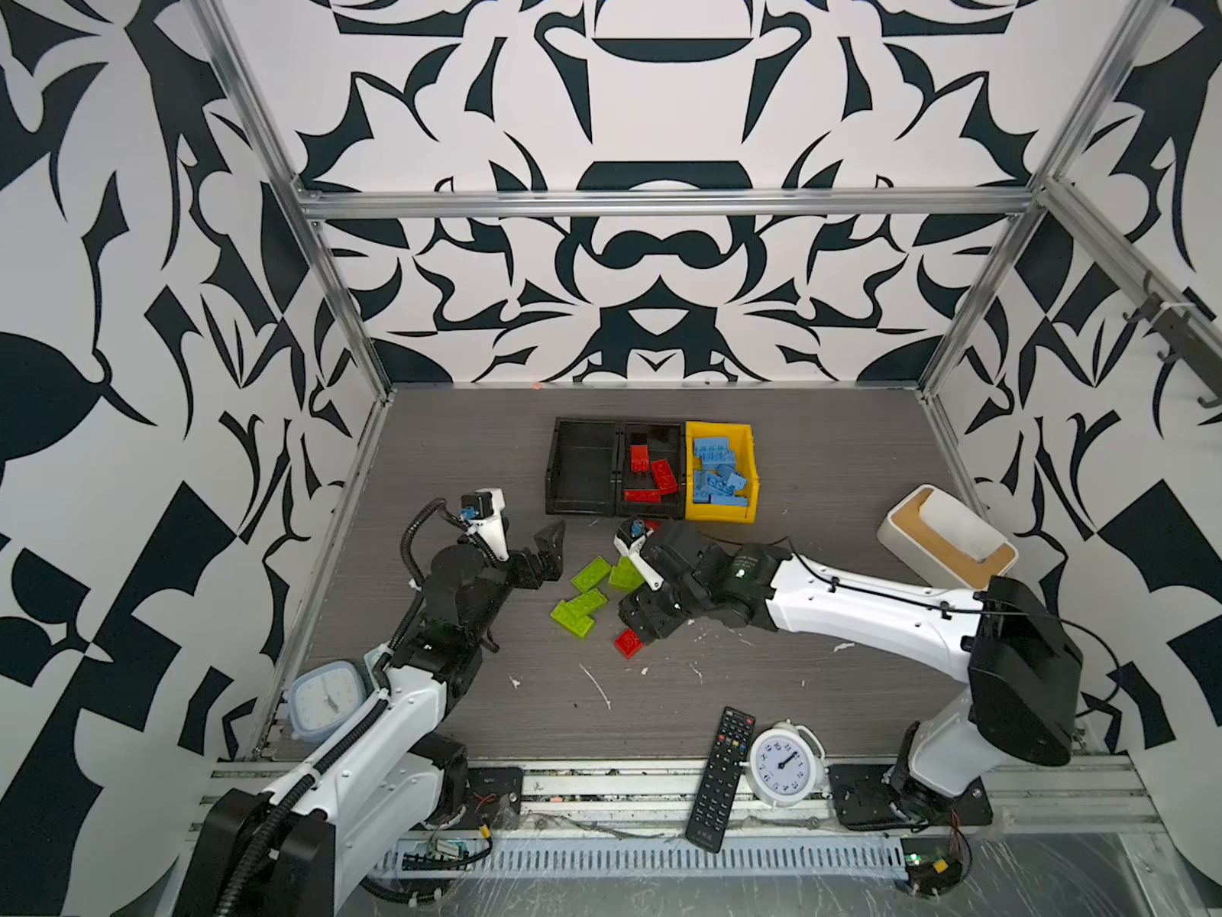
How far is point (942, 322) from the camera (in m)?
1.172
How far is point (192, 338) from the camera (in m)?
0.746
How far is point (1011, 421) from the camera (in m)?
1.044
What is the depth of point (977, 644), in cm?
44.5
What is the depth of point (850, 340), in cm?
120.4
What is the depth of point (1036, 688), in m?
0.438
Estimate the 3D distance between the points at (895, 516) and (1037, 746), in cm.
55.3
